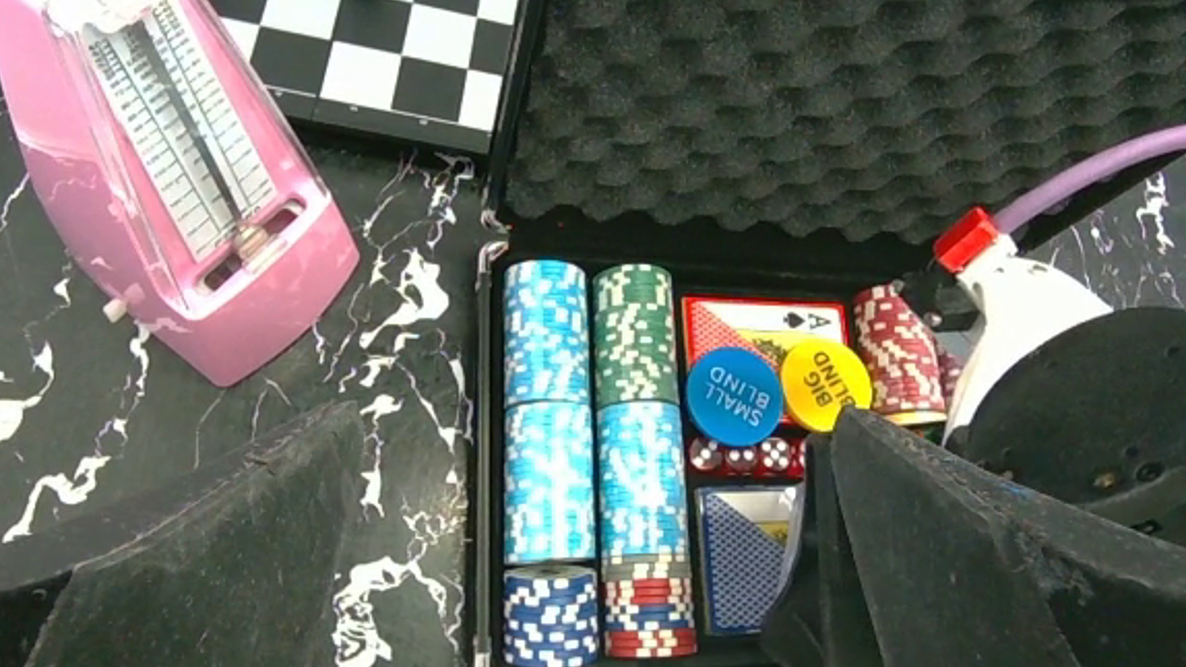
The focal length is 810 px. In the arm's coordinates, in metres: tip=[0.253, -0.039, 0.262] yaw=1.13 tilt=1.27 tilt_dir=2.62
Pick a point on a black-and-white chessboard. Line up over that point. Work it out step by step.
Black-and-white chessboard: pixel (403, 62)
Where the gripper would land: (472, 557)
Offset right in the picture: about -0.054 m
Offset up in the picture: about 0.253 m
Picture right, in the arm's axes = (cos(yaw), sin(yaw)) = (cos(1.13), sin(1.13)) = (0.427, 0.904)
Picture up, in the arm's axes = (-sin(yaw), cos(yaw)) = (-0.904, 0.427)
Move = offset right * picture right + offset up * picture up = -0.054 * (0.427, 0.904) + 0.253 * (-0.904, 0.427) = (-0.252, 0.059) m
New position = tip + move = (0.253, -0.039) + (-0.252, 0.059) = (0.001, 0.020) m
Distance to move = sqrt((-0.252)^2 + 0.059^2) = 0.259 m
Already lined up (within 0.02 m)? 0.259 >= 0.02, so no
